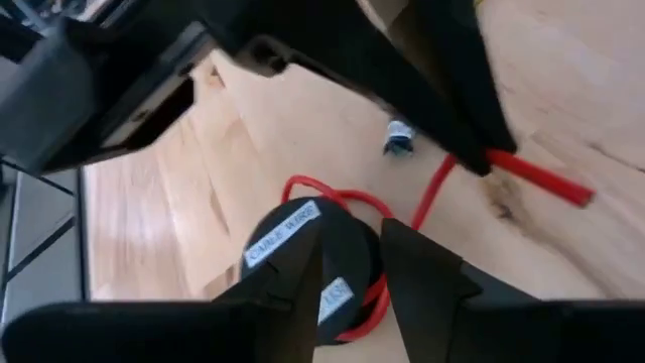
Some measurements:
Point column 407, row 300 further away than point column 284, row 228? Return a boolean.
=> False
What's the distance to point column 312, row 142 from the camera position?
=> 8.5 inches.
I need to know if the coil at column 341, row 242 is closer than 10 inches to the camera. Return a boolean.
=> True
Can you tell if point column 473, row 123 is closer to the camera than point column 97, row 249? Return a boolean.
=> True
